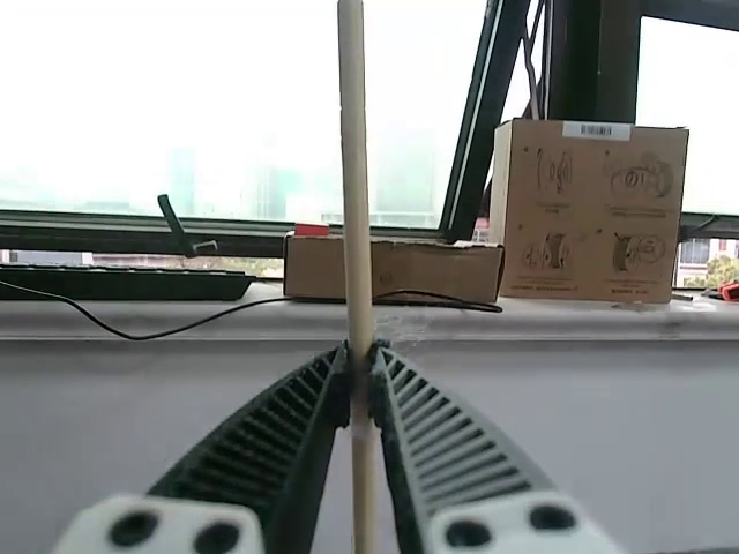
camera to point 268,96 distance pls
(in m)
0.717 metres
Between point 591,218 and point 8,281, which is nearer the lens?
point 8,281
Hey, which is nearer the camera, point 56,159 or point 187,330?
point 187,330
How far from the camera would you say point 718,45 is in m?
0.920 metres
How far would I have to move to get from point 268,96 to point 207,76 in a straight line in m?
0.082 metres
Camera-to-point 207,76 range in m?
0.697 metres
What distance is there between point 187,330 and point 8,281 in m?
0.122 metres
